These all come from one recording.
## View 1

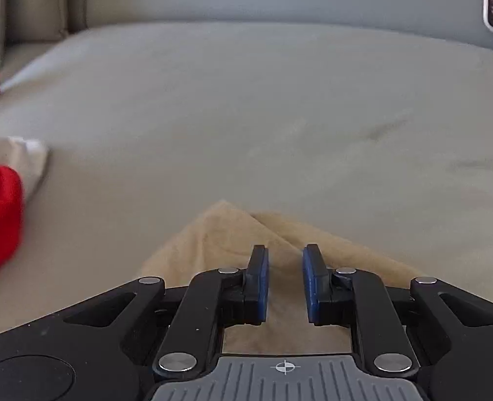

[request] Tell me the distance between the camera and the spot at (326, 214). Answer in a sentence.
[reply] In this image, the depth of the spot at (326, 214) is roughly 25.9 centimetres.
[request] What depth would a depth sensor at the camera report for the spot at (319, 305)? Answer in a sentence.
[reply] From the lens, the spot at (319, 305) is about 9.2 centimetres away.
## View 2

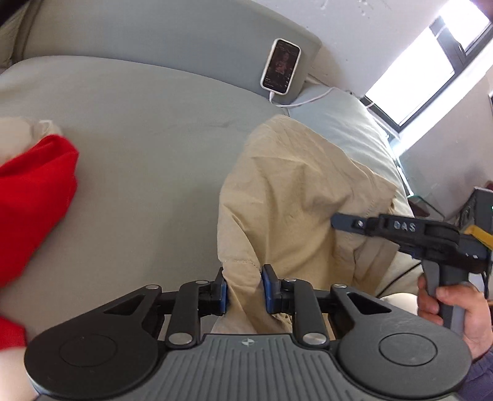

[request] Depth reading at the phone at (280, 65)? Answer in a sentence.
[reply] The estimated depth of the phone at (280, 65) from the camera is 52.8 centimetres.
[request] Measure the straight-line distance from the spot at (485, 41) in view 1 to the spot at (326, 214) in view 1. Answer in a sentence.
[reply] The 3D distance between the spot at (485, 41) in view 1 and the spot at (326, 214) in view 1 comes to 33.5 centimetres.
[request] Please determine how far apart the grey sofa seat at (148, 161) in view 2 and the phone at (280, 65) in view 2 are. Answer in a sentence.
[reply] From the grey sofa seat at (148, 161) in view 2 to the phone at (280, 65) in view 2 it is 47.0 centimetres.
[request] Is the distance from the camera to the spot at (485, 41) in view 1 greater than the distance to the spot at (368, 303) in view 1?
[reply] yes
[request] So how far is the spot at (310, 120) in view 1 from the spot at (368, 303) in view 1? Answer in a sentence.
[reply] The vector from the spot at (310, 120) in view 1 to the spot at (368, 303) in view 1 has a length of 27.6 centimetres.
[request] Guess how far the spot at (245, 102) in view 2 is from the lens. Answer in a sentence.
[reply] The spot at (245, 102) in view 2 is at a depth of 50.6 centimetres.
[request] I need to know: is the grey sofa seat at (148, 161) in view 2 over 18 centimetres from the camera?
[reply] yes
